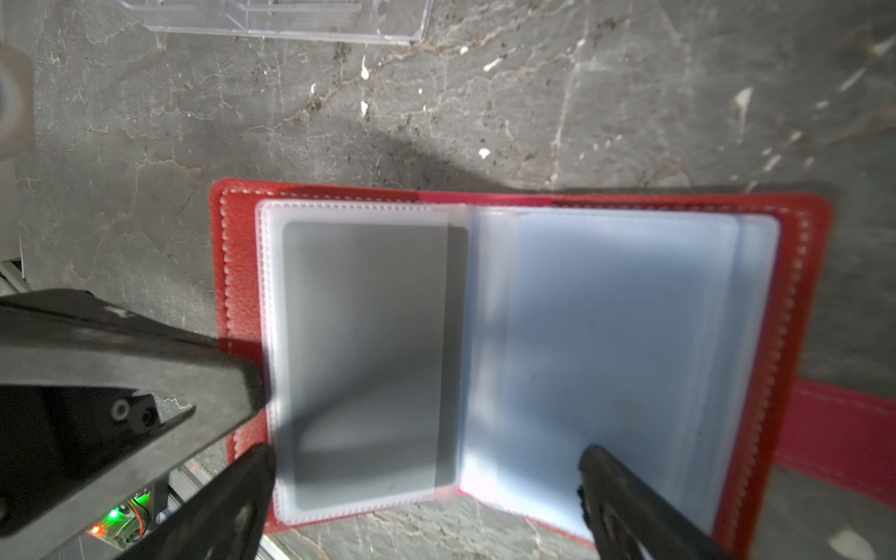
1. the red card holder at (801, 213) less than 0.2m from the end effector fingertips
Yes
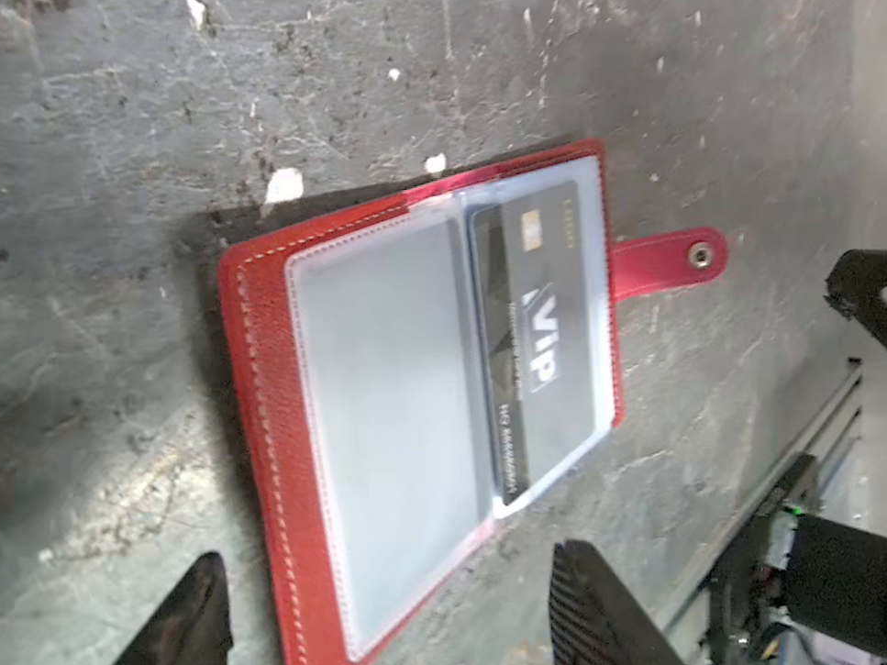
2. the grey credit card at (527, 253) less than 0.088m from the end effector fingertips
No
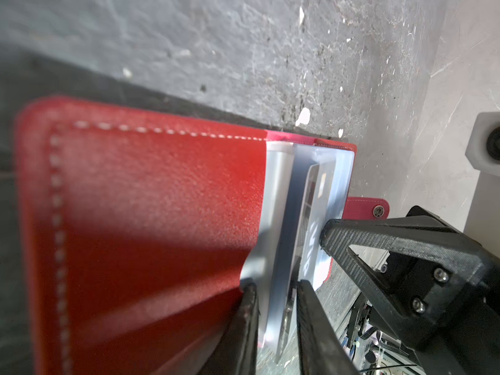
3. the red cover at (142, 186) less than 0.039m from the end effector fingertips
No
